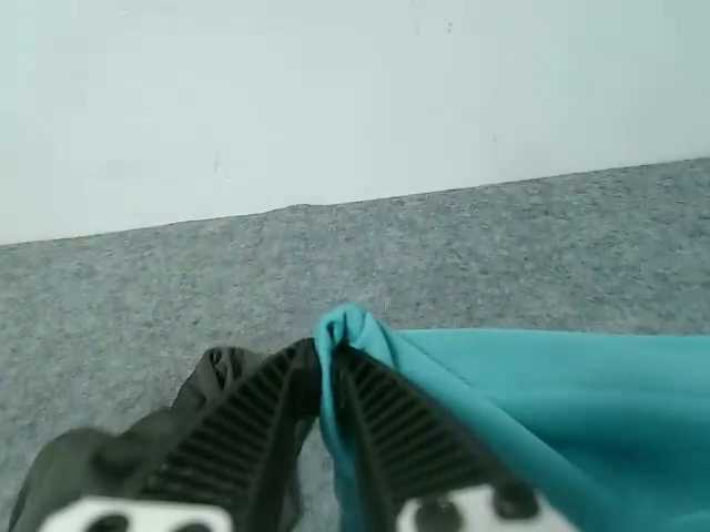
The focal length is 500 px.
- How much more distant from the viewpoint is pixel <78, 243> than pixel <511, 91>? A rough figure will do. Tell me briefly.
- It's 3 inches deeper.
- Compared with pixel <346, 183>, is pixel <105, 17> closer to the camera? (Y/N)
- Y
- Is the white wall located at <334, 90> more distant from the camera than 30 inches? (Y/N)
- N
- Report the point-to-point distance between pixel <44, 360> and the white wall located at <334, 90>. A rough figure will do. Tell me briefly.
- Roughly 11 inches.
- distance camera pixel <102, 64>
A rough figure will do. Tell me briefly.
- The depth is 14 inches.
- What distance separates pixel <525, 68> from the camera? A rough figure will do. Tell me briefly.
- Approximately 14 inches.
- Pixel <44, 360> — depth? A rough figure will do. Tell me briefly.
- The depth is 14 inches.
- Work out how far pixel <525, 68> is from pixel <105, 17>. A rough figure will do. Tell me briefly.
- That's roughly 12 inches.
